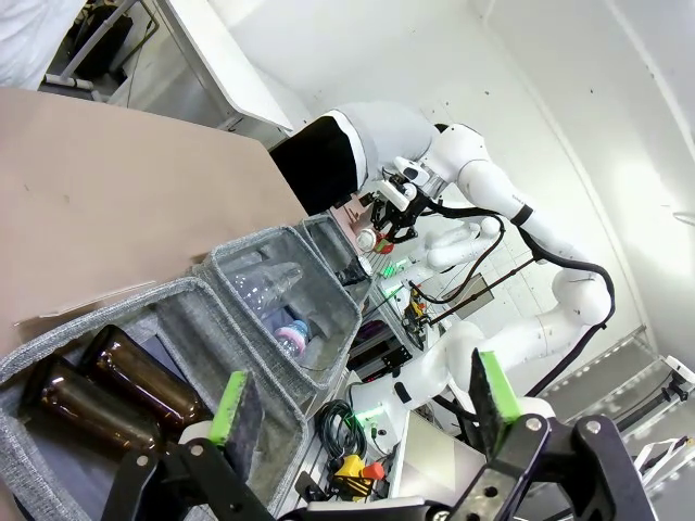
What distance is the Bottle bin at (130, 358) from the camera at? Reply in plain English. The Bottle bin at (130, 358) sits about 0.30 metres away.
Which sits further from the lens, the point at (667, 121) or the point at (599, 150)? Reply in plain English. The point at (599, 150) is further.
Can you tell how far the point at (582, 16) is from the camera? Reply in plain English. Approximately 1.57 metres.
